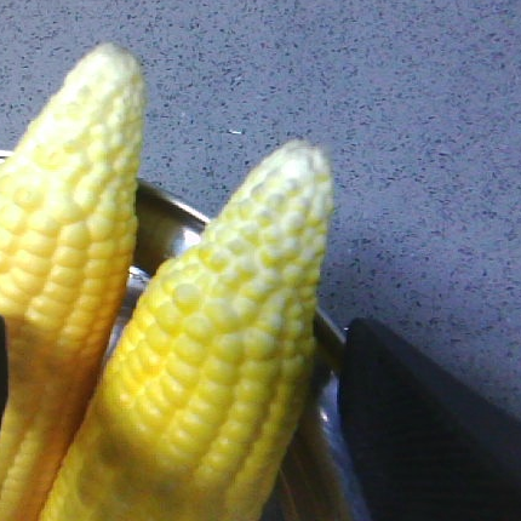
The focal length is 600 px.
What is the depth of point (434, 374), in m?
0.096
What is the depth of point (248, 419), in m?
0.117
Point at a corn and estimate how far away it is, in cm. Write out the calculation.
Position in the image: (185, 430)
Edges: (134, 313), (308, 392)
Size in pixels = sqrt((308 - 134)**2 + (392 - 313)**2) = 191 px
Real size ~ 3.8 cm
Depth = focal length * real size / size in pixels = 600 * 3.8 / 191 = 11.9 cm
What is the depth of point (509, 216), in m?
0.293
